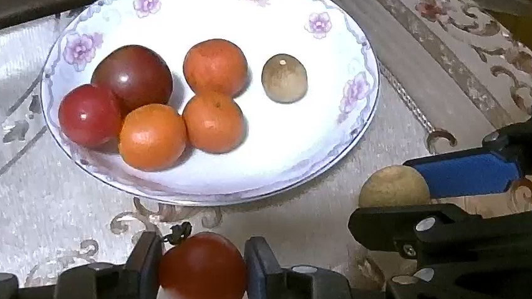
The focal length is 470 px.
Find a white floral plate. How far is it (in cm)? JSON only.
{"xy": [168, 13], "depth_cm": 30.1}
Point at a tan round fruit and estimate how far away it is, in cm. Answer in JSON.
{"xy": [393, 184], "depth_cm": 17.2}
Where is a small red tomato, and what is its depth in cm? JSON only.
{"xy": [203, 275], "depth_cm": 13.7}
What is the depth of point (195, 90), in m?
0.252
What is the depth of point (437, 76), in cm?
27.7
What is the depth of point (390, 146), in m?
0.244
